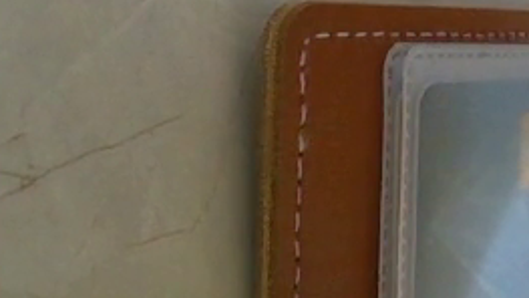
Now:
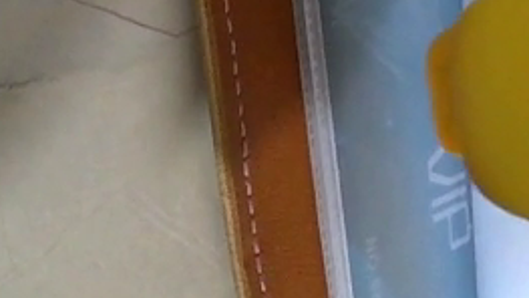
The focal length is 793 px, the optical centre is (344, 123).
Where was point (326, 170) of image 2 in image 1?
out of view
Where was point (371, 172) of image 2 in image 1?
out of view
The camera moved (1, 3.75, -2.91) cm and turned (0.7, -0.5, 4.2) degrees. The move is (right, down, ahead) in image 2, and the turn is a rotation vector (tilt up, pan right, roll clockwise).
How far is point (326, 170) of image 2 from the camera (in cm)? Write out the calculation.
Match in image 1: out of view, so can't triangulate
Depth by eye: about 12.1 cm
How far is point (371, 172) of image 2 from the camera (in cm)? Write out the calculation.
Match in image 1: out of view, so can't triangulate
Depth by eye: about 12.8 cm
